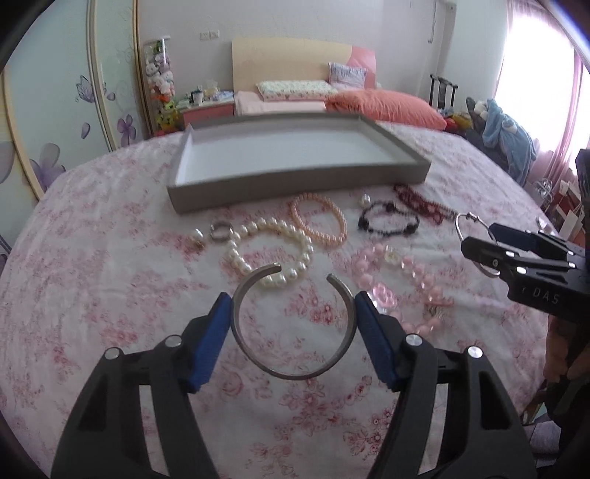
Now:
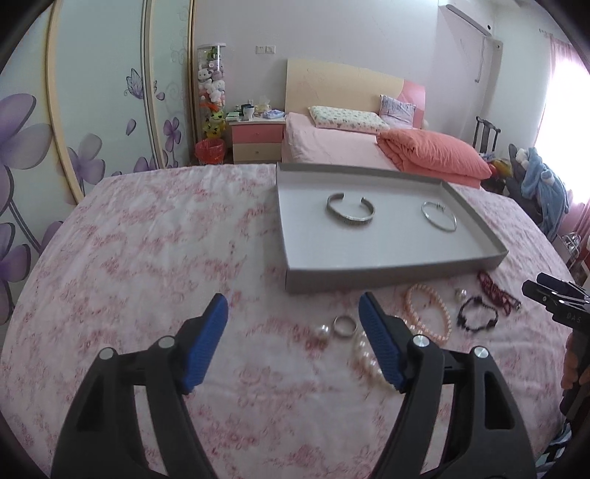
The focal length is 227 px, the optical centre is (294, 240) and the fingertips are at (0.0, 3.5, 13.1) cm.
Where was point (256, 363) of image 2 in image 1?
[143, 269]
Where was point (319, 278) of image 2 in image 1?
[195, 191]
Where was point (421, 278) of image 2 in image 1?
[315, 189]
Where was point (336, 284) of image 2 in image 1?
[218, 198]
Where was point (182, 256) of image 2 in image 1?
[109, 207]
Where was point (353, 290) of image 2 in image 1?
[237, 204]
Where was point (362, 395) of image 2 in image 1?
[230, 291]
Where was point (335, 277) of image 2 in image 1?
[213, 189]
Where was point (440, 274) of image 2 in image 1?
[340, 185]
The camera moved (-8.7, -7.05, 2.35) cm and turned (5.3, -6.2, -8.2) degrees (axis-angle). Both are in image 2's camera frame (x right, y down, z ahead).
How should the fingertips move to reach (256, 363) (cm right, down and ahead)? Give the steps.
Match in image 1: (143, 269)
Lens distortion: too large to triangulate
Depth by eye ≈ 15.3 cm
Right of the camera ≈ -2.9 cm
Down from the camera ≈ 9.4 cm
Offset = (right, down, depth) - fingertips = (-2.9, 9.4, 15.3) - (0.0, 3.5, 13.1) = (-2.9, 5.9, 2.2) cm
Between the fingers? no
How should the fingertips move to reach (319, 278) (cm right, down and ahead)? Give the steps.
Match in image 1: (195, 191)
Lens distortion: too large to triangulate
Depth by eye ≈ 18.8 cm
Right of the camera = (x - centre x) × depth / focal length = (319 - 294) × 18.8 / 227 = 2.1 cm
Down from the camera = (y - centre y) × depth / focal length = (278 - 240) × 18.8 / 227 = 3.1 cm
Offset = (right, down, depth) - fingertips = (2.1, 3.1, 18.8) - (0.0, 3.5, 13.1) = (2.1, -0.4, 5.7) cm
Between the fingers? no
